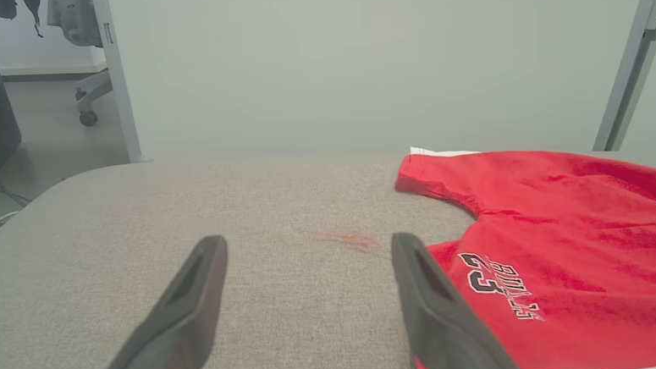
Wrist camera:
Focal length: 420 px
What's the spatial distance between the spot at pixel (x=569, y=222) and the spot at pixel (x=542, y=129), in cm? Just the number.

58.5

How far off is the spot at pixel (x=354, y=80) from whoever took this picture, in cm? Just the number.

83.1

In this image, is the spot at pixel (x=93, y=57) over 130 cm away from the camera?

yep

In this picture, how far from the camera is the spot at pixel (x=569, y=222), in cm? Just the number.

36.9

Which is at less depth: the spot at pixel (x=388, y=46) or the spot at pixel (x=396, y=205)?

spot at pixel (x=396, y=205)

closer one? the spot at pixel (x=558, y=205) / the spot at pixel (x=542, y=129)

spot at pixel (x=558, y=205)

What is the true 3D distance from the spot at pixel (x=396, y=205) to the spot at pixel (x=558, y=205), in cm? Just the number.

15.1

